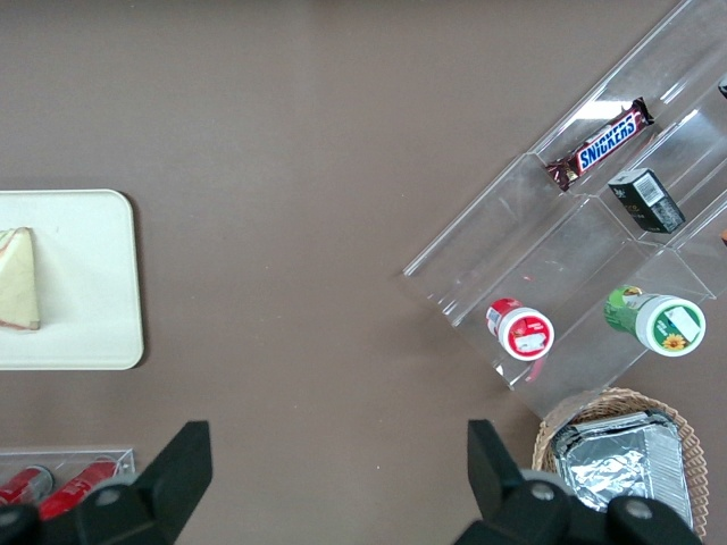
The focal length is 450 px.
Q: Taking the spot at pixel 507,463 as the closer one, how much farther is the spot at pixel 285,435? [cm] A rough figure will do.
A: Roughly 54 cm.
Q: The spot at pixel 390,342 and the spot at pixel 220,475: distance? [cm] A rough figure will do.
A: Roughly 32 cm.
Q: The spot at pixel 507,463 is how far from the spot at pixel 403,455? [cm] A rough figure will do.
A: Roughly 58 cm.
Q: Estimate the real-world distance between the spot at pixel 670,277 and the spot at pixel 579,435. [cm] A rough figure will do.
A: Roughly 22 cm.
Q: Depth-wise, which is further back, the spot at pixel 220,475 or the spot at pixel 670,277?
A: The spot at pixel 220,475.
